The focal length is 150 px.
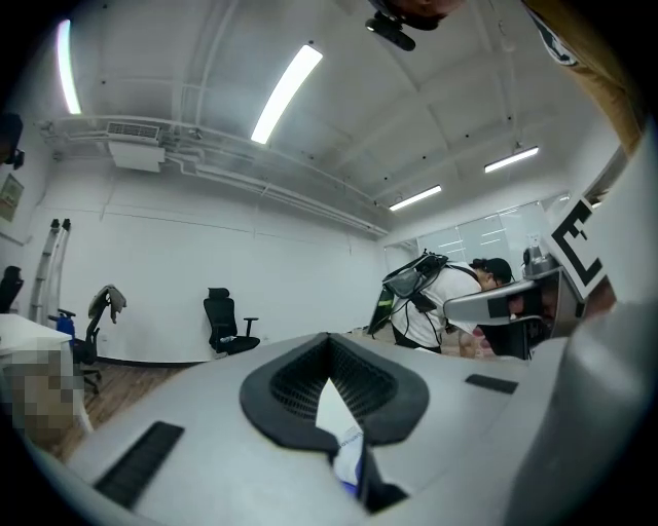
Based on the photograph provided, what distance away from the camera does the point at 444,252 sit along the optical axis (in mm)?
3335

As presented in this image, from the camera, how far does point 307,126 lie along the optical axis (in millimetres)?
2103

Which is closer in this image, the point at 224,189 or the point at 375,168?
the point at 224,189

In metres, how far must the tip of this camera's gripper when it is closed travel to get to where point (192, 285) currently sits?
2.47

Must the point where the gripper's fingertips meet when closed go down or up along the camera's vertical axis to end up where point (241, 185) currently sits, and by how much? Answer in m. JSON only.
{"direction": "up", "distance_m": 1.194}

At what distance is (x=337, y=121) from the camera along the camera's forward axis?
204.8cm

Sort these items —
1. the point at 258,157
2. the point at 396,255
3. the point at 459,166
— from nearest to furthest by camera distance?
the point at 258,157, the point at 459,166, the point at 396,255

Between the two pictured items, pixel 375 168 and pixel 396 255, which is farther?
pixel 396 255

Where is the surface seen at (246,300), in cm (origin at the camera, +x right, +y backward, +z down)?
(-125.0, -218.8, 62.3)

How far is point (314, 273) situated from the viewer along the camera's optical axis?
3131 millimetres

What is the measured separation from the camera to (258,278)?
238.7 centimetres

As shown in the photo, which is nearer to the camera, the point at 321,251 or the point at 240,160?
the point at 240,160

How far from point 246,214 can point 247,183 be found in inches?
21.82

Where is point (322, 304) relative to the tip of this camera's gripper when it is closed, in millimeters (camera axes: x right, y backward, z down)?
(-114, -2997, 862)

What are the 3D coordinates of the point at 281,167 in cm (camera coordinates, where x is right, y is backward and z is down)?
(-79.9, -238.9, -159.8)

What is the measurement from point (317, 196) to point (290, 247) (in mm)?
1352

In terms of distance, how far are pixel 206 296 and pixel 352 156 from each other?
11.129 feet

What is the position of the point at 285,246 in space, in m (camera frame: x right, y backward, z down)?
(-0.788, -2.829, -0.266)

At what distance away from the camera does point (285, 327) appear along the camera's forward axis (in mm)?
2507

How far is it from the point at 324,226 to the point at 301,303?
1.84 meters

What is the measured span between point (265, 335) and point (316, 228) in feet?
7.76

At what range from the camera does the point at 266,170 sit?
8.577ft

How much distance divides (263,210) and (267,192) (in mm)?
454

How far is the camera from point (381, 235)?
4.77 meters

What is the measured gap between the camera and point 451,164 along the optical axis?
8.882 feet

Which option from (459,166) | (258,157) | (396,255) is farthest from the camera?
(396,255)

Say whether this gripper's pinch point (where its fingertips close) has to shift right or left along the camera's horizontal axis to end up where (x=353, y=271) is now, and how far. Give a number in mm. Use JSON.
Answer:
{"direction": "right", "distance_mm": 649}
